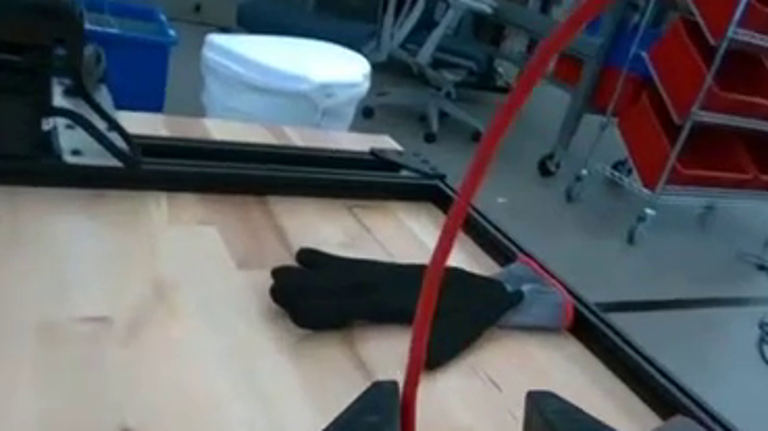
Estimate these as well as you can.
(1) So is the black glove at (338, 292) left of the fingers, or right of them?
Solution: left
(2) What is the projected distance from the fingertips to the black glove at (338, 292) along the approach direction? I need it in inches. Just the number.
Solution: 12.5
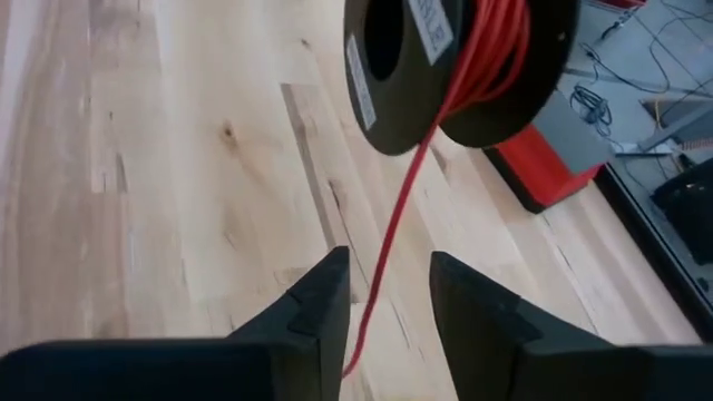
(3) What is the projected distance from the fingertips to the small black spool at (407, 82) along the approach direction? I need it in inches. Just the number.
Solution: 0.2
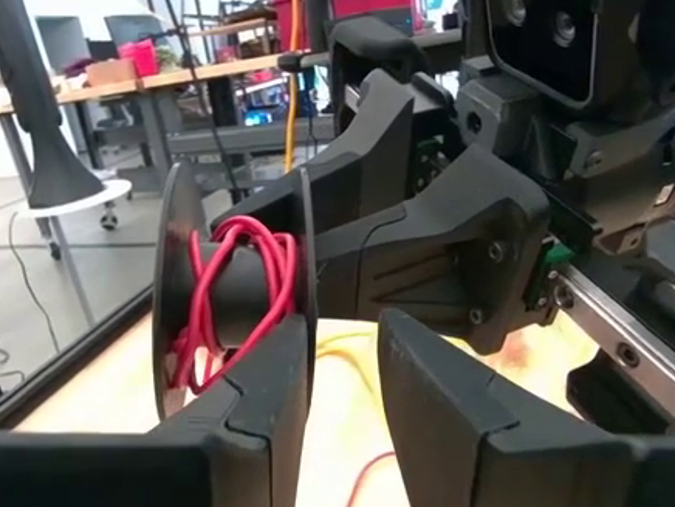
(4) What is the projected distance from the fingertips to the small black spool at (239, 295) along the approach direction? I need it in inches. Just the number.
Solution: 1.0
